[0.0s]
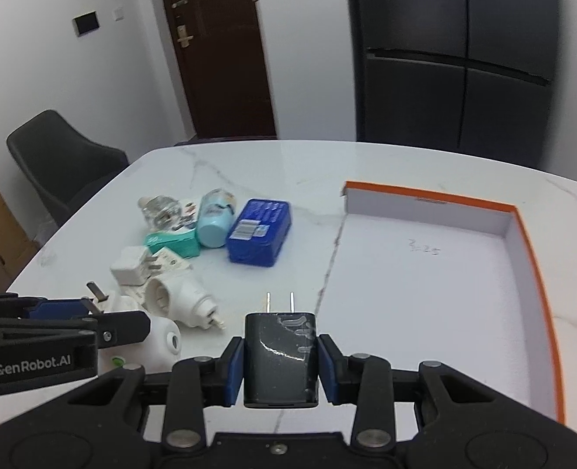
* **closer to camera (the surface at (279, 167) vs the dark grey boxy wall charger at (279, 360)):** The dark grey boxy wall charger at (279, 360).
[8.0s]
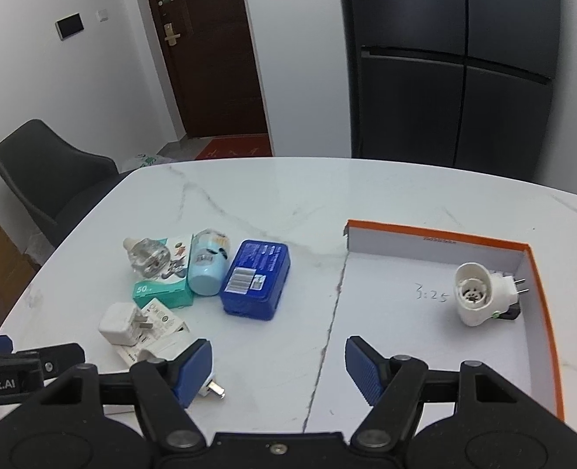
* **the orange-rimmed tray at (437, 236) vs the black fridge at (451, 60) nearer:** The orange-rimmed tray.
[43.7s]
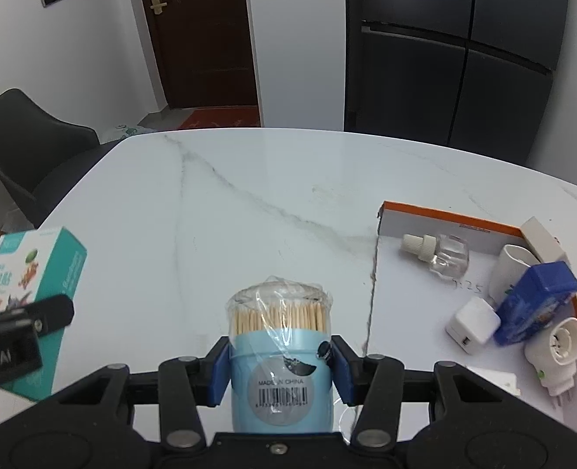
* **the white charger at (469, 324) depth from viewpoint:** 25.1cm.
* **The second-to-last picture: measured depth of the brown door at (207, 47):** 198.1cm.
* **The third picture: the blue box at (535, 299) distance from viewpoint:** 20.9cm.
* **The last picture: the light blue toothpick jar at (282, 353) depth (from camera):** 10.9cm.
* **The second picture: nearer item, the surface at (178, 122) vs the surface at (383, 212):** The surface at (383, 212).
